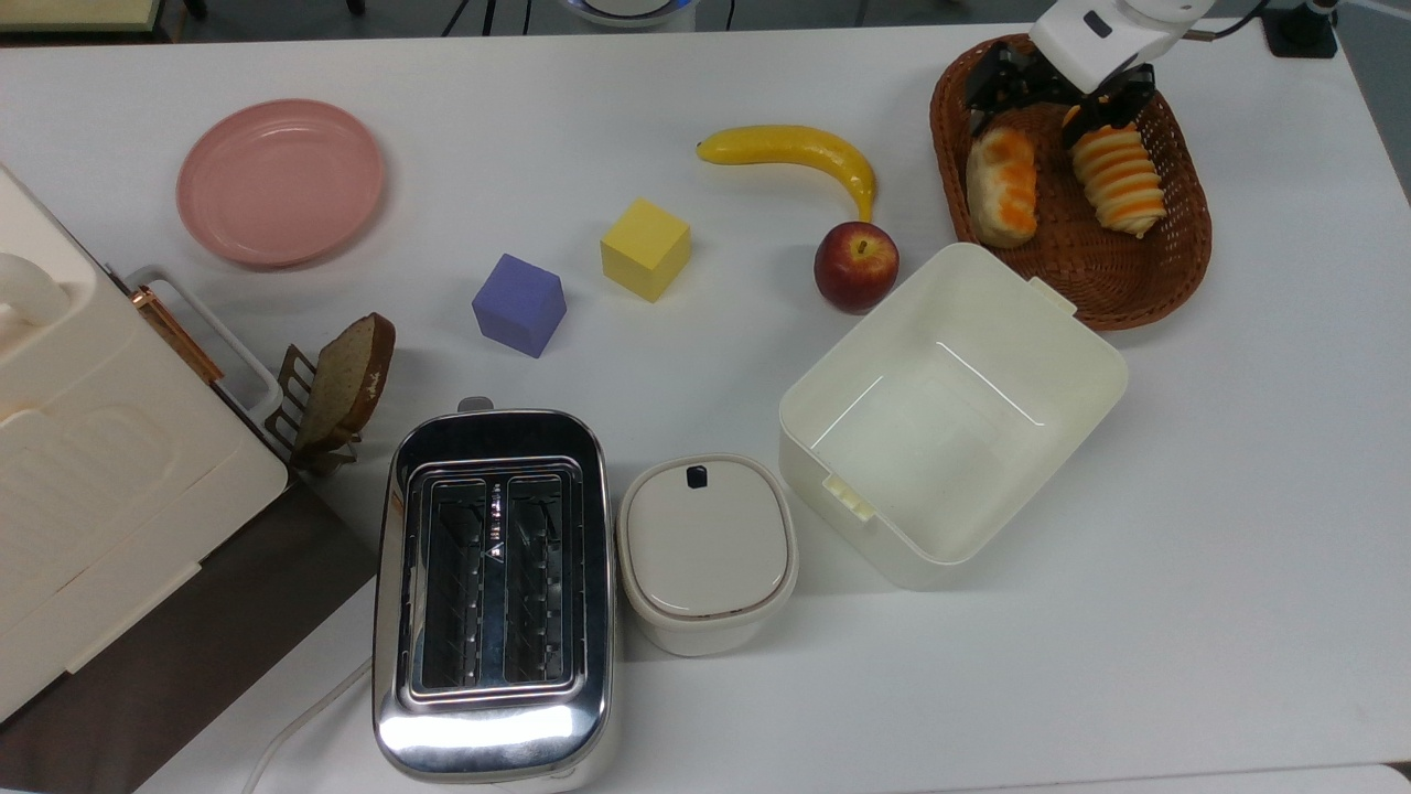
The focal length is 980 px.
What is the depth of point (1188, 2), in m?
0.67
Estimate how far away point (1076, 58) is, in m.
0.69
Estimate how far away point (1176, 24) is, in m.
0.68
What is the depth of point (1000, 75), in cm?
79.8
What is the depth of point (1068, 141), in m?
0.89
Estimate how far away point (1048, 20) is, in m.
0.69
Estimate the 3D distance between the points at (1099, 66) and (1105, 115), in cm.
18.5
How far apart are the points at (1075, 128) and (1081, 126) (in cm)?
1.2
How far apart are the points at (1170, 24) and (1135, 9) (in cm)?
2.8
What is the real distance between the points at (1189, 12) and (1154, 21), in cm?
2.3
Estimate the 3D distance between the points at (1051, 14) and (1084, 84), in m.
0.05
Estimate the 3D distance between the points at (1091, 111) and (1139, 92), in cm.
3.9
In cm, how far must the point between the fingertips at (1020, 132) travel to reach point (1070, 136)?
4.4
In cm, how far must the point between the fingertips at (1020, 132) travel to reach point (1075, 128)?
4.7
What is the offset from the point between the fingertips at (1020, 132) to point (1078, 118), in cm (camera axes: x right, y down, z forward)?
4.5, -0.7, -2.2
